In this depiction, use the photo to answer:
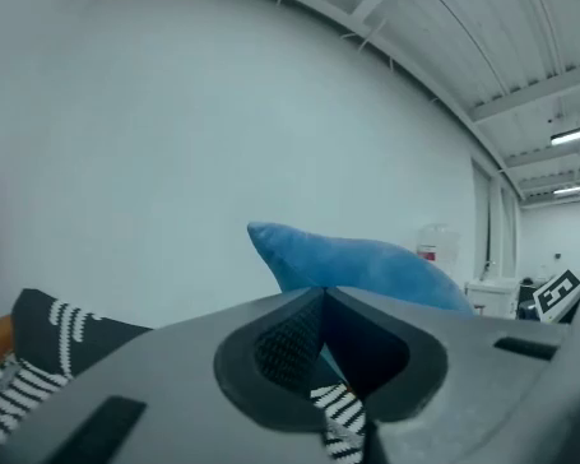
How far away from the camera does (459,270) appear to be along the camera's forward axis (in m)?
1.489

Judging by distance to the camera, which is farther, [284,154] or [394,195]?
[394,195]

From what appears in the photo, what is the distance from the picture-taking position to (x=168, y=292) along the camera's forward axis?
722mm

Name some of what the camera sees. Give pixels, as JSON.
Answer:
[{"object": "pillow", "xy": [356, 261]}]

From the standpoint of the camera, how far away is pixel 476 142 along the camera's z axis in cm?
178.8

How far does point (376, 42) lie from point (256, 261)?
1.741m

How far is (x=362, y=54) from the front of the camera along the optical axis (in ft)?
3.383

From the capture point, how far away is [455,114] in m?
1.373

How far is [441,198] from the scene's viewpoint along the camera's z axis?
134.8 centimetres

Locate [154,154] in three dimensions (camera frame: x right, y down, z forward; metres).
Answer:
(-0.563, -0.287, 0.678)

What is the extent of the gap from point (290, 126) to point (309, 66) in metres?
0.469

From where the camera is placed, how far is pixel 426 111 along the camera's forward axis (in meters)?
1.305

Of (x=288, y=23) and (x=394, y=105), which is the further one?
(x=394, y=105)

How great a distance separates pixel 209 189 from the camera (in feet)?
2.503

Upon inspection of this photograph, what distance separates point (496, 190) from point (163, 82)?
458.8 centimetres

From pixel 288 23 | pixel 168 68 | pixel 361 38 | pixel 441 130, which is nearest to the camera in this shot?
pixel 168 68

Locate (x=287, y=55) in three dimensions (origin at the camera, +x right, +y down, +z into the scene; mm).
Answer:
(-51, -1015, 837)

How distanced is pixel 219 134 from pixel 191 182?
0.243 metres
